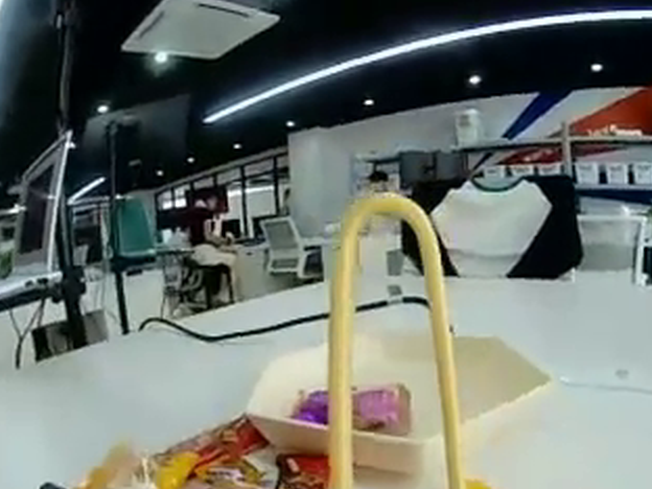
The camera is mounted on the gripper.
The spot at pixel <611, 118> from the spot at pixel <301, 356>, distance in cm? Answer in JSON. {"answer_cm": 507.2}
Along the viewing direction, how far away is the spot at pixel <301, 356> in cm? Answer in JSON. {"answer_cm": 37.0}
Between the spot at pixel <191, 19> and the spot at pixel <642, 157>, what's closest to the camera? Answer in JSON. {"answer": "spot at pixel <191, 19>"}
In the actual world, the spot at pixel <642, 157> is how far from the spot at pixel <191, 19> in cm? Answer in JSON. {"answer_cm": 434.4}
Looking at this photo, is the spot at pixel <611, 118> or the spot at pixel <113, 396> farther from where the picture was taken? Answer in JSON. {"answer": "spot at pixel <611, 118>"}
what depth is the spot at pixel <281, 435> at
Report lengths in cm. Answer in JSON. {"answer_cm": 24.3}
